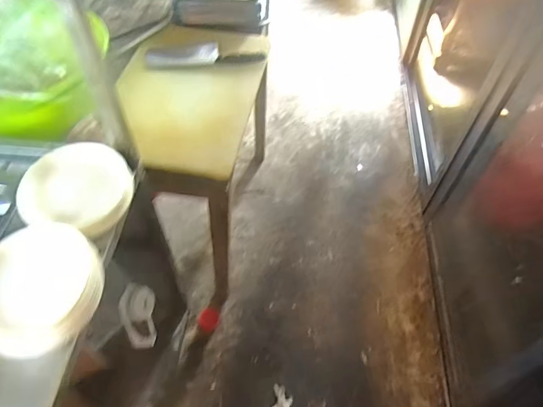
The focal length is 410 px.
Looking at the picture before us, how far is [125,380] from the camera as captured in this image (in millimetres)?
1107

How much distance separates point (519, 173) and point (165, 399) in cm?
130.6

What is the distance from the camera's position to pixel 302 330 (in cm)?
139.2

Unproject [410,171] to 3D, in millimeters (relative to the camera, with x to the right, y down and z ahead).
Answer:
(597, -136, 1776)

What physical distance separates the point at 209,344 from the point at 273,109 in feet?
3.77

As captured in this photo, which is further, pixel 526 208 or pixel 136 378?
pixel 526 208

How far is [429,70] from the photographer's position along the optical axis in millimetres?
2136

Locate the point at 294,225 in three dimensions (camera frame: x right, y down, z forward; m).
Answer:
(0.087, 0.087, 1.603)

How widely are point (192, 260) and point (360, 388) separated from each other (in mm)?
703

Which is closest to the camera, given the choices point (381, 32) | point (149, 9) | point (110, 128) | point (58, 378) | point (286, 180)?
point (58, 378)

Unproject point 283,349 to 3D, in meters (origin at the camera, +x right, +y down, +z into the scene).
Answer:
(0.039, 0.481, 1.345)

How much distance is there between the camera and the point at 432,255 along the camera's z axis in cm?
149.8

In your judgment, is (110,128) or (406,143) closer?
(110,128)

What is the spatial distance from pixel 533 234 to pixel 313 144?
2.969 feet

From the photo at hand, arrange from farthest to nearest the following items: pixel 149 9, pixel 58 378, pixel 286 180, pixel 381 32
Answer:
pixel 381 32
pixel 286 180
pixel 149 9
pixel 58 378

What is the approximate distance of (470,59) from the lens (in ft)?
7.22

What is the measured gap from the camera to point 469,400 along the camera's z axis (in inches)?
47.53

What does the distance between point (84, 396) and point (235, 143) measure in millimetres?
743

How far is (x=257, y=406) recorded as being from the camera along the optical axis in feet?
3.95

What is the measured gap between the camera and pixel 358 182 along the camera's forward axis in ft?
5.80

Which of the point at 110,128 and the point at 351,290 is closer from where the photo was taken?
the point at 110,128

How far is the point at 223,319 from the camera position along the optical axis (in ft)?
4.50

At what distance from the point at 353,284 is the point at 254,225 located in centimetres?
43.1
